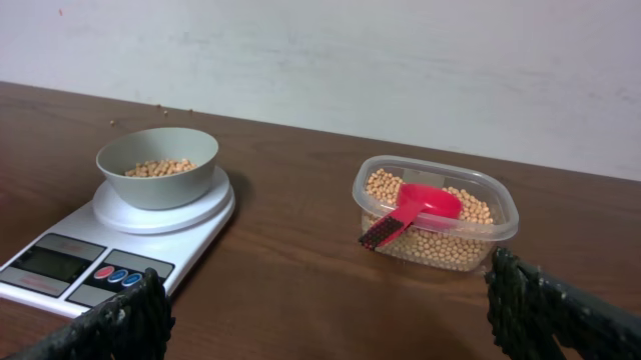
Estimate the camera's range to the surface at (104, 90). [centimeters] Return JSON. Answer: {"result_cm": 70.8}
How far away from the viewer does the surface at (296, 146) sit? [centimeters] Return JSON. Answer: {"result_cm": 57.3}
the depth at the surface at (424, 289)? [centimeters] Return JSON. Answer: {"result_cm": 31.7}
Tell me how far into the scene the surface at (144, 135) sits, measured from the camera. [centimeters] Return JSON. Answer: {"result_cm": 38.0}
Quick one: depth of the surface at (308, 288)? [centimeters] Return JSON. Answer: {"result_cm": 31.0}
Okay, the surface at (123, 251) versus the surface at (274, 100): which one's closer to the camera? Return JSON. Answer: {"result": "surface at (123, 251)"}
Please determine how far apart the surface at (274, 100) and the surface at (308, 288) are. [centimeters] Return JSON. Answer: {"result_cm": 41.4}
